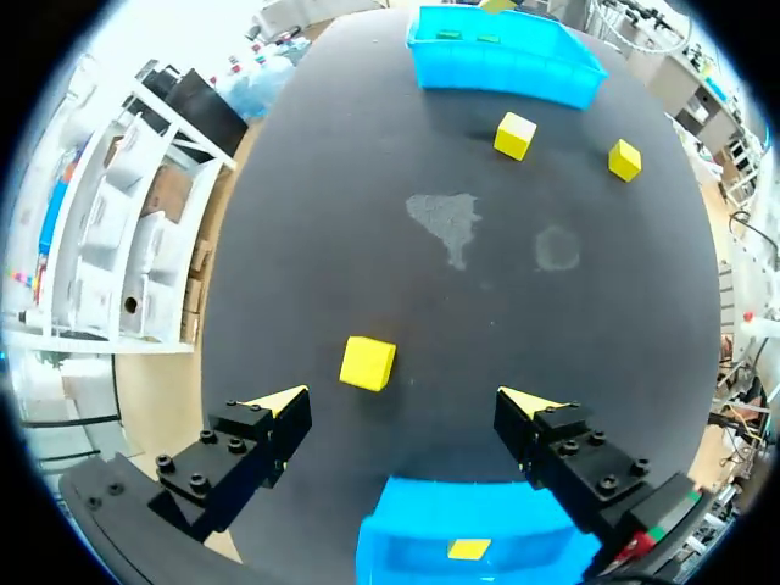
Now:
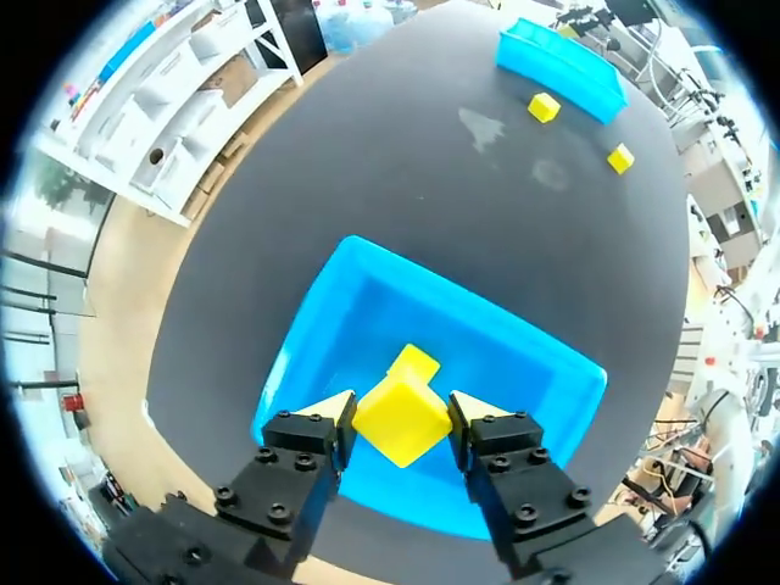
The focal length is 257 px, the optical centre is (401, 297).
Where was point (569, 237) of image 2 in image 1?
[598, 327]
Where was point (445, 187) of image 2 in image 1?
[435, 349]
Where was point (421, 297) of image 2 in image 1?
[453, 482]
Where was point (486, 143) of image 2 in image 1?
[464, 246]
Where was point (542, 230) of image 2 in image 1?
[567, 343]
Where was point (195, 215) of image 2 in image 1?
[194, 337]
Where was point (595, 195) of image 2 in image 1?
[612, 239]
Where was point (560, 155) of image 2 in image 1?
[558, 203]
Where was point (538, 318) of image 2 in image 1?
hidden
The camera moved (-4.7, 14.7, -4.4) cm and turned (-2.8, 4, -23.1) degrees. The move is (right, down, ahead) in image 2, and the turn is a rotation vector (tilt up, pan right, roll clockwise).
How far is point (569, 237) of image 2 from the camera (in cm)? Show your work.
In image 1: (598, 327)
Lens distortion: too large to triangulate
Depth ≈ 23.2 cm
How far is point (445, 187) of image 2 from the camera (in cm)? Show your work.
In image 1: (435, 349)
Lens distortion: too large to triangulate
Depth ≈ 24.1 cm
